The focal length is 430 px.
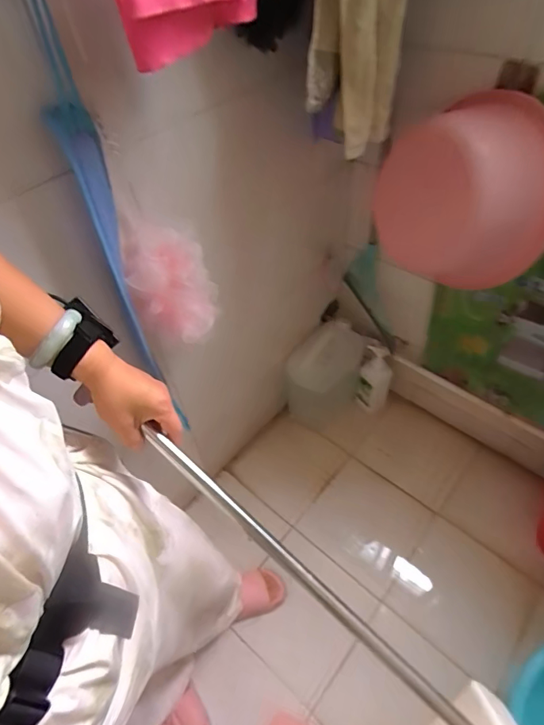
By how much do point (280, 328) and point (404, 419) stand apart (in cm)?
51.5

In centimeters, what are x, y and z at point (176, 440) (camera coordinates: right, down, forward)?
(-10.9, 9.0, 48.6)

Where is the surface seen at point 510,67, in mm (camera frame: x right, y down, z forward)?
(412, -510, 736)

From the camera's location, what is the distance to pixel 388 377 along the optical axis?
1.313m

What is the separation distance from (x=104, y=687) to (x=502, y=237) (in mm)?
945

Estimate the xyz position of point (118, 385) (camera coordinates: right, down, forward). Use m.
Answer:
(-0.160, 0.024, 0.445)

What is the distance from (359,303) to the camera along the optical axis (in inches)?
51.00

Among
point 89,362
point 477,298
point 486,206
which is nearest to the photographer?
point 89,362

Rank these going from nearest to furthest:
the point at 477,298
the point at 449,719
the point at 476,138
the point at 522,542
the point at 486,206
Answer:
the point at 449,719 < the point at 476,138 < the point at 486,206 < the point at 477,298 < the point at 522,542

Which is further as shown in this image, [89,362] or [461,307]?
[461,307]

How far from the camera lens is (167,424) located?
48.1 centimetres

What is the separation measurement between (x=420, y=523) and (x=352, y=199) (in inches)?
36.19

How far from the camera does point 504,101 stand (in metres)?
0.700

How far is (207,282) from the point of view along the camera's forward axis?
2.356 feet

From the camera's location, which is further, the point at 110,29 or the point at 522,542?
the point at 522,542

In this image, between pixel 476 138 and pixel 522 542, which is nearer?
pixel 476 138

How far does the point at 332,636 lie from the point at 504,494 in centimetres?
62.1

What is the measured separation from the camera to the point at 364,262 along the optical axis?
117.8 centimetres

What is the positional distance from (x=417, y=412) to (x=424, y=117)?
95.4cm

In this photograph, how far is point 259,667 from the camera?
1048mm

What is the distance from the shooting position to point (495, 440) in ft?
4.309

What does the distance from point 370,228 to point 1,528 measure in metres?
1.030

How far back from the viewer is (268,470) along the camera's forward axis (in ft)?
4.523
